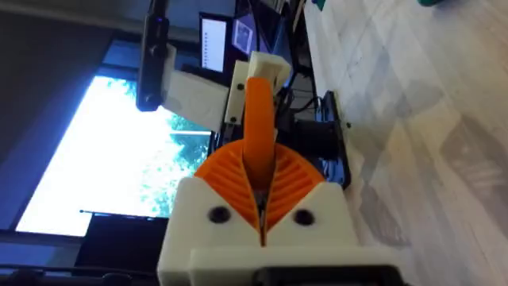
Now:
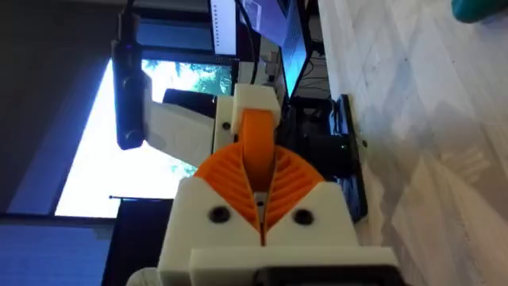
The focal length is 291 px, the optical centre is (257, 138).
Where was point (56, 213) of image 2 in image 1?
[18, 228]
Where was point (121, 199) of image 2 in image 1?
[92, 213]
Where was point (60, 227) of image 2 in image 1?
[21, 245]
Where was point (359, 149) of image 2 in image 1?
[343, 131]
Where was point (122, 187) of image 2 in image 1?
[94, 203]
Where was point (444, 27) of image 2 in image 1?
[413, 18]
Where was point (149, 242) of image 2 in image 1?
[119, 260]
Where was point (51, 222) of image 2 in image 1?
[10, 239]
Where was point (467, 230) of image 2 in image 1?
[430, 161]
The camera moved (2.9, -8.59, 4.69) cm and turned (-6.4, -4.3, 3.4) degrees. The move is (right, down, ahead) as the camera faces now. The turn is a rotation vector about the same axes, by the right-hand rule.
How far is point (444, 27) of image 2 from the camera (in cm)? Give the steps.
In image 1: (413, 18)
Lens distortion: small
With the camera's turn undone = (413, 18) rotated by (6.4, 4.3, -3.4) degrees = (443, -40)
Shift in y = -40 − 27 = -67 px
Pixels from centre = -40 − 138 = -178 px
Depth = (focal length × move down − pixels from centre × move ahead) / shift = (291 × (-8.59) − (-178) × 4.69) / (-67) = (-2499.69 − (-834.82)) / (-67) = -1664.87 / (-67) = 24.8 cm
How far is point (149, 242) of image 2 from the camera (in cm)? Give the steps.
In image 1: (119, 260)
Lens distortion: small
With the camera's turn undone = (119, 260) rotated by (6.4, 4.3, -3.4) degrees = (156, 227)
Shift in y = 227 − 242 = -15 px
Pixels from centre = 227 − 138 = 89 px
Depth = (focal length × move down − pixels from centre × move ahead) / shift = (291 × (-8.59) − 89 × 4.69) / (-15) = (-2499.69 − 417.41) / (-15) = -2917.1 / (-15) = 194.5 cm
